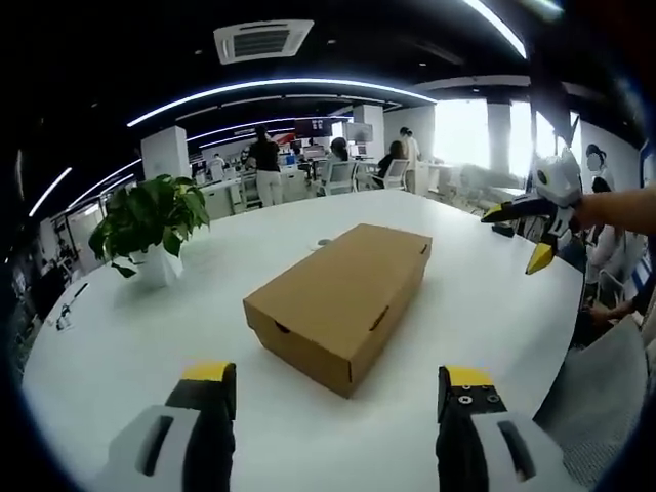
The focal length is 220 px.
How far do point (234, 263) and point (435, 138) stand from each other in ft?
17.758

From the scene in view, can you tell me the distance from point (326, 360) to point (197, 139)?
705.6 cm

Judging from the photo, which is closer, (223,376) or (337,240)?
(223,376)

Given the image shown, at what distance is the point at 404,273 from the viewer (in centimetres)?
28.1

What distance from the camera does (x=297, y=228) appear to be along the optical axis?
0.725 m

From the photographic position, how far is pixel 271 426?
0.621 feet

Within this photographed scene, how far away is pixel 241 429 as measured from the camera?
18.1 centimetres

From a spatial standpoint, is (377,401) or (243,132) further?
(243,132)

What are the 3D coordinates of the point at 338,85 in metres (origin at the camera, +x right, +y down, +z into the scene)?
(0.008, -3.963, 3.456)

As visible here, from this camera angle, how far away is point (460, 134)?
354.5 cm

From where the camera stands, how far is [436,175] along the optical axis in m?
3.847

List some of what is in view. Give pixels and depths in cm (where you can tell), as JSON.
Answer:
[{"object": "white round table", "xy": [123, 338]}, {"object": "closed cardboard shoe box", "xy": [343, 302], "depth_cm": 23.8}, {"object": "potted plant", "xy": [151, 223]}]

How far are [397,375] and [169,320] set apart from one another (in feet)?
1.442

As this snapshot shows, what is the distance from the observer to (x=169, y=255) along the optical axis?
0.448m

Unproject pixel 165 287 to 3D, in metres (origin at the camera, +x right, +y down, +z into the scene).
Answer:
(-0.468, 0.053, 0.445)

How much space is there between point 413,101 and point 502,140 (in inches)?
103.35

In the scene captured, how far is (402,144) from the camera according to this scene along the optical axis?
265.0 centimetres
